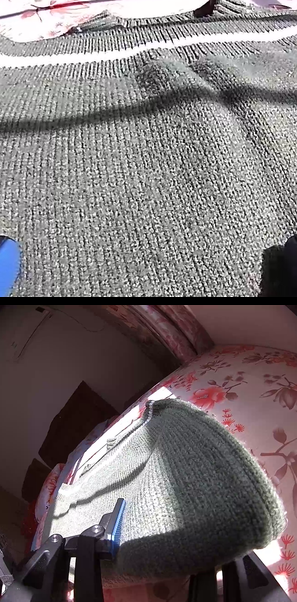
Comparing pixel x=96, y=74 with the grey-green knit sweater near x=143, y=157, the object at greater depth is pixel x=96, y=74.
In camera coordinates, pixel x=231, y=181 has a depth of 127 mm.
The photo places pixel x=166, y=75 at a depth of 176 mm.
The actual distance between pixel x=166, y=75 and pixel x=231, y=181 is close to 78 mm.
